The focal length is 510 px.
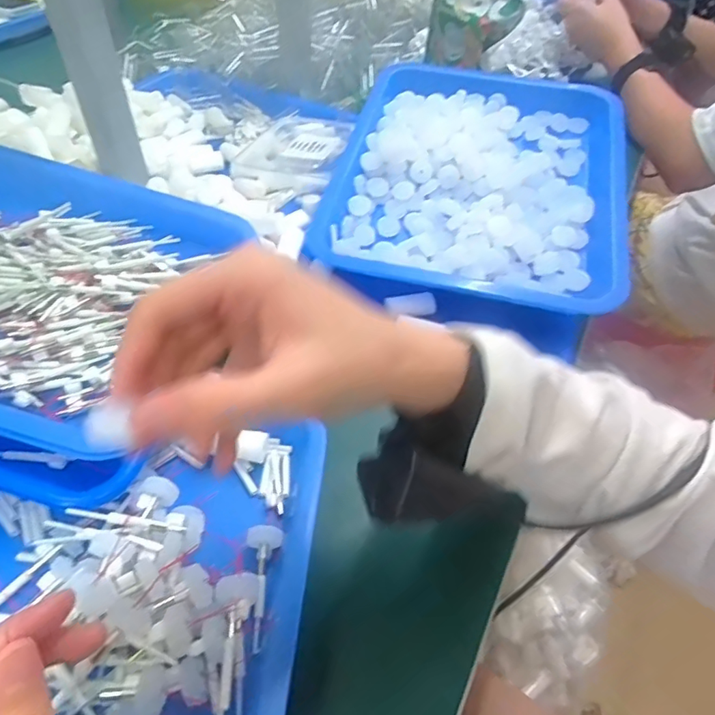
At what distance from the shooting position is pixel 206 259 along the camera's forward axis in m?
0.40

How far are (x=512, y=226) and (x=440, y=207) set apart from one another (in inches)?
2.71

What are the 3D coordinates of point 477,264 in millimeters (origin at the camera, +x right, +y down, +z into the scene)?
(99, -78, 428)

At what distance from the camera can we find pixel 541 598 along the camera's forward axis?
0.66 metres

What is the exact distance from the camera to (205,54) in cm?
72.3

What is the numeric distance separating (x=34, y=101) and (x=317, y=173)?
323mm

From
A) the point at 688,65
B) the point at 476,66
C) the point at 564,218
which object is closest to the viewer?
the point at 564,218

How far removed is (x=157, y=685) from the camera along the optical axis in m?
0.22

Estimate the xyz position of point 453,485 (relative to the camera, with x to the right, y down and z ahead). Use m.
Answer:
(0.043, 0.058, 0.230)

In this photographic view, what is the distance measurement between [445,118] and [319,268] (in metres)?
0.24

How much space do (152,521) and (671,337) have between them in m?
0.99

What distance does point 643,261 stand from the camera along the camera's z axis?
89.5 cm

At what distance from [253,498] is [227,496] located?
18 millimetres

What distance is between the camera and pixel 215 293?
17.9cm

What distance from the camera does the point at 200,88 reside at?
668 mm

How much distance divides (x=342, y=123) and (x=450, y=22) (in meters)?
0.17

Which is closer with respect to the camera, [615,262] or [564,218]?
[615,262]

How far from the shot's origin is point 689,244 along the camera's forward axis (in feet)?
2.73

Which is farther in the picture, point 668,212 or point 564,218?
point 668,212

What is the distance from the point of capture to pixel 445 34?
2.052 feet

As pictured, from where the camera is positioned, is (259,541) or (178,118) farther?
(178,118)

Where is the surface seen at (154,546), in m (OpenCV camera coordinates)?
(-0.107, 0.100, 0.262)

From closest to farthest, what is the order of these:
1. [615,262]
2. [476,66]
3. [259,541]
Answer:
[259,541]
[615,262]
[476,66]
